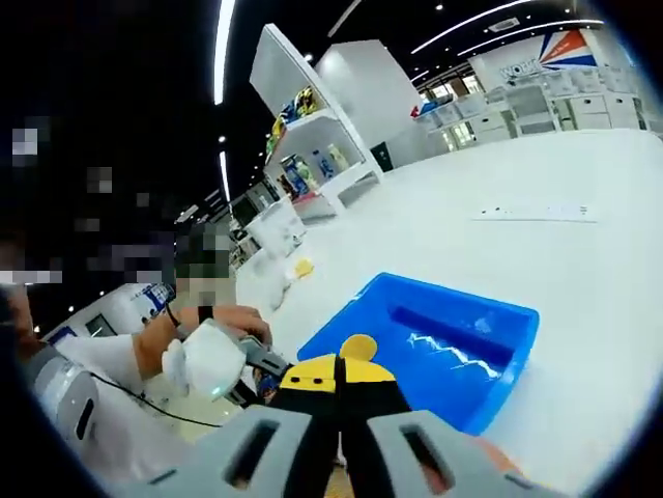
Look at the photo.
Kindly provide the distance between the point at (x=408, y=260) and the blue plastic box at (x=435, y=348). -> Around 220 millimetres.
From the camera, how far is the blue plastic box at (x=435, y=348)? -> Around 231 millimetres.
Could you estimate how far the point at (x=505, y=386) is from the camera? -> Around 96 millimetres.
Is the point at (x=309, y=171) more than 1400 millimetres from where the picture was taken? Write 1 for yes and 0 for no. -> 0
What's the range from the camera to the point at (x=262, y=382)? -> Around 252 millimetres.
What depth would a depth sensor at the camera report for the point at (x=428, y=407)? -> Around 172 millimetres.
